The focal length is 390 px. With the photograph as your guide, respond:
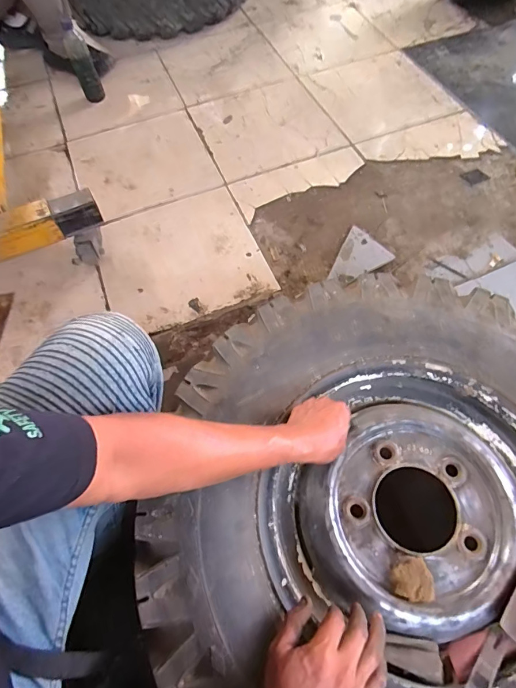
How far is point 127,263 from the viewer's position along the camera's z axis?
1015 millimetres

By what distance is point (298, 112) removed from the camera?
4.230ft

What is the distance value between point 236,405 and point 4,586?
32.9cm

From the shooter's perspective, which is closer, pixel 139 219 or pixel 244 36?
pixel 139 219

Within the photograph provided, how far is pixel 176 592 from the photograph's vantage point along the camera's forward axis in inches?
19.05

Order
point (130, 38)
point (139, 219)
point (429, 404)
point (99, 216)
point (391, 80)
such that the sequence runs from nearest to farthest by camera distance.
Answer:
point (429, 404) → point (99, 216) → point (139, 219) → point (391, 80) → point (130, 38)

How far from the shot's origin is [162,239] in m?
1.036

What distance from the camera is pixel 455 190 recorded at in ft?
3.516

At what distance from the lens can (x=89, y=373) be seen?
1.217 ft

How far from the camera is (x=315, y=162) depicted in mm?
1145

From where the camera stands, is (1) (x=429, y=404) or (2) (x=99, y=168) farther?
(2) (x=99, y=168)

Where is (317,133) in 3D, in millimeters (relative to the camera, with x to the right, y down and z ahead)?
(181, -638, 1194)

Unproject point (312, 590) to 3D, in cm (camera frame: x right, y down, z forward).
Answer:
(7.4, 33.6, 53.6)

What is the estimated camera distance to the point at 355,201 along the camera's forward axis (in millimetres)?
1072

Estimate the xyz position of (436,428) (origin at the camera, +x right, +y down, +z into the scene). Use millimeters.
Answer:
(269, 127, 593)

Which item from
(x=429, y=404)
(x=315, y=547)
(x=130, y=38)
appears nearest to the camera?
(x=315, y=547)

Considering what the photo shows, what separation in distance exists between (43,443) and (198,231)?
0.844 m

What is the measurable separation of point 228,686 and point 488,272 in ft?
3.139

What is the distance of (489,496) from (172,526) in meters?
0.443

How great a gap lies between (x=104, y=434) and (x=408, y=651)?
45.9 cm

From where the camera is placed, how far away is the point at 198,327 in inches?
35.26

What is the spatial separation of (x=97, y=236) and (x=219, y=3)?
117.5 centimetres

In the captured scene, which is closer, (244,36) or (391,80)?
(391,80)
